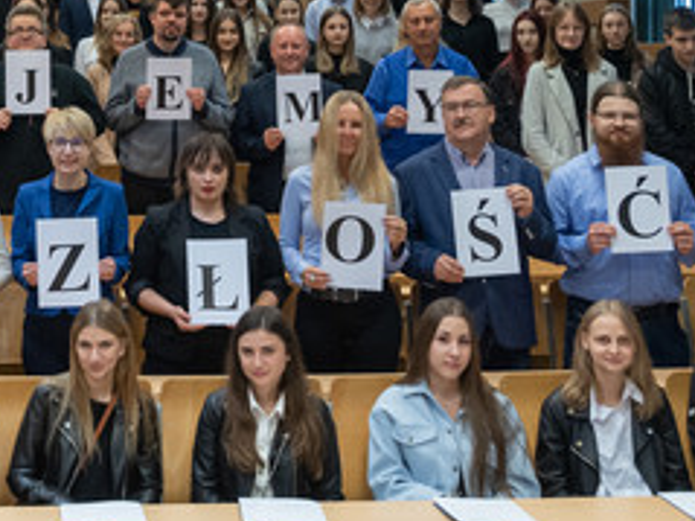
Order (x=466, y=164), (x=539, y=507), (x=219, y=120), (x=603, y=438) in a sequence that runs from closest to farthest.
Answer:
(x=539, y=507), (x=603, y=438), (x=466, y=164), (x=219, y=120)

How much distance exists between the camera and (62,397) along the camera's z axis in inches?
148

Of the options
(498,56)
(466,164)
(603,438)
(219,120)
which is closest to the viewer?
(603,438)

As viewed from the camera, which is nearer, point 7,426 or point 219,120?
point 7,426

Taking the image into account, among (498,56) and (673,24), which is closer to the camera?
(673,24)

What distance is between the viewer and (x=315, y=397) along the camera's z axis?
381cm

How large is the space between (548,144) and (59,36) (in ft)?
8.58

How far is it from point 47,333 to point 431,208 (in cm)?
125

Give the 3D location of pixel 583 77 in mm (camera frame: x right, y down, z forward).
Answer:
(1031, -822, 7019)

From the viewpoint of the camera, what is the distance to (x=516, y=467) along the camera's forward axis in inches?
153

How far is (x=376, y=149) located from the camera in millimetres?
4796

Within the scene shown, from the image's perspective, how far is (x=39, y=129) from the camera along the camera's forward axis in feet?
19.9

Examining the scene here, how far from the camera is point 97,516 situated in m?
2.99

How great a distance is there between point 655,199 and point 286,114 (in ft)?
5.62

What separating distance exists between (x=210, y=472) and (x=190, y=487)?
29cm

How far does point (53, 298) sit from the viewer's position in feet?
14.3

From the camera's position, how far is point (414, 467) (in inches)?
152

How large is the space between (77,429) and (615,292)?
1.83m

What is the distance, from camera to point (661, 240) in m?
4.62

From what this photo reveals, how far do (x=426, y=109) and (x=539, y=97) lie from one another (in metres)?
1.06

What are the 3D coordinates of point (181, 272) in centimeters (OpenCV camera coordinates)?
(-49, 4, 448)

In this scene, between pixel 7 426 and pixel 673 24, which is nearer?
pixel 7 426

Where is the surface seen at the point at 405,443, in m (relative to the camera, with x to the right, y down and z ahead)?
(0.14, 0.45, 3.85)
